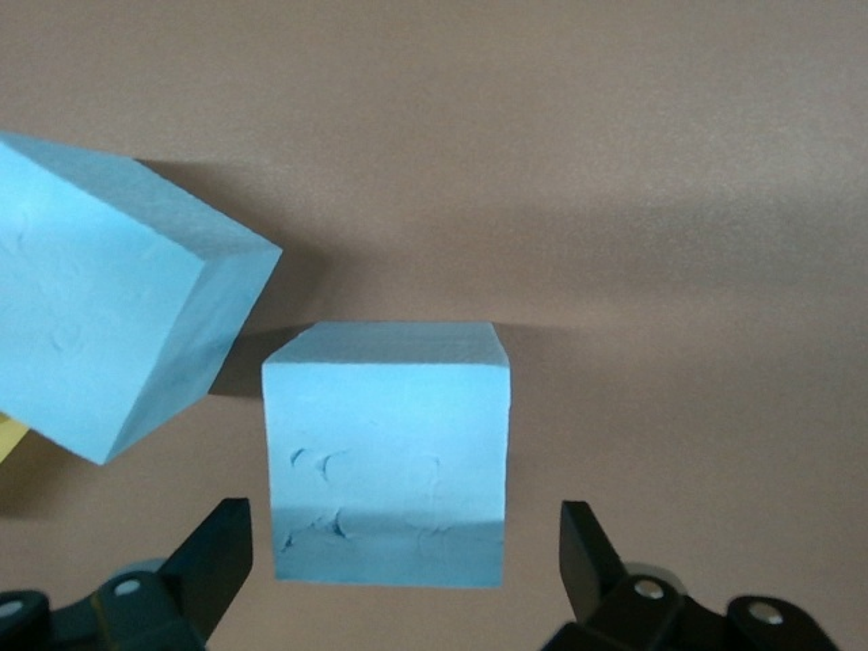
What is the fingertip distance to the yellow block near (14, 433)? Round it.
14 cm
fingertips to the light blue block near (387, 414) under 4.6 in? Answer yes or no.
yes
